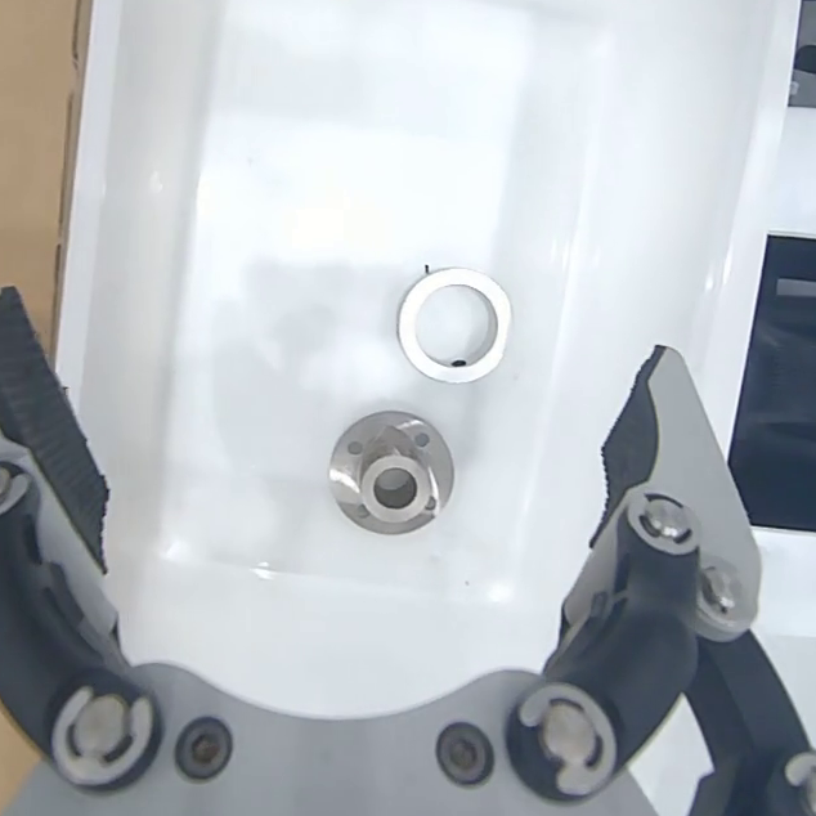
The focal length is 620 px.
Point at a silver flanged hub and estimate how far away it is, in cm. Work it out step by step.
Location: (390, 461)
Edge pixels: (328, 472), (453, 472)
Apparent span = 453 - 328 = 125 px
Real span ≈ 5.6 cm
Depth = focal length × real span / apparent span = 620 × 5.6 / 125 = 27.8 cm
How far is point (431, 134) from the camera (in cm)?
27.1
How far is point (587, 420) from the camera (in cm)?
28.4
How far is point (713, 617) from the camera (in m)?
0.077
